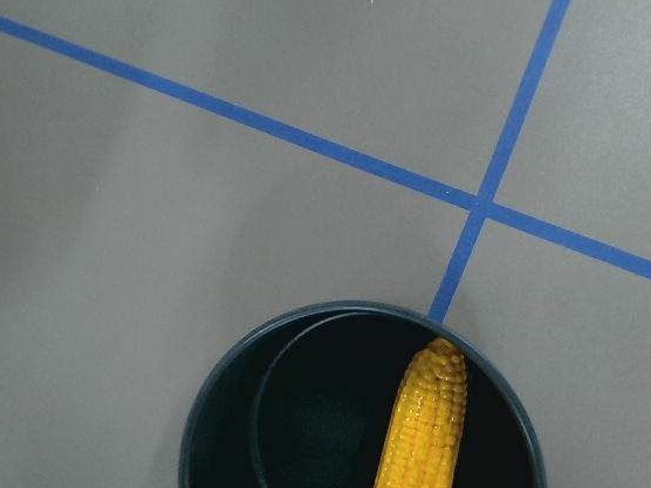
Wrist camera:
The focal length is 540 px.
What's the range from the camera to the spot at pixel [516, 133]? Answer in a sentence.
=> The range from the camera to the spot at pixel [516, 133] is 12.8 inches.
Camera-to-spot at pixel [288, 420] range? Answer in a sentence.
=> Relative to the camera, the spot at pixel [288, 420] sits at a depth of 13.3 inches.
Distance from the spot at pixel [516, 133] to the spot at pixel [34, 321]? Answer in a sentence.
=> The segment joining the spot at pixel [34, 321] and the spot at pixel [516, 133] has a length of 13.5 inches.
Work out how far the spot at pixel [451, 205] is from the camera's viewpoint. Answer in a sentence.
=> The camera sees the spot at pixel [451, 205] at a depth of 13.0 inches.
what is distance of the spot at pixel [390, 111] to the camera
Answer in a sentence.
=> The distance between the lens and the spot at pixel [390, 111] is 13.3 inches.
Say how far the spot at pixel [288, 420] is from the spot at pixel [372, 270]. Answer in a sentence.
=> The spot at pixel [288, 420] and the spot at pixel [372, 270] sit about 4.2 inches from each other.
What's the range from the camera to the spot at pixel [429, 7]? Answer in a sentence.
=> The camera sees the spot at pixel [429, 7] at a depth of 13.3 inches.
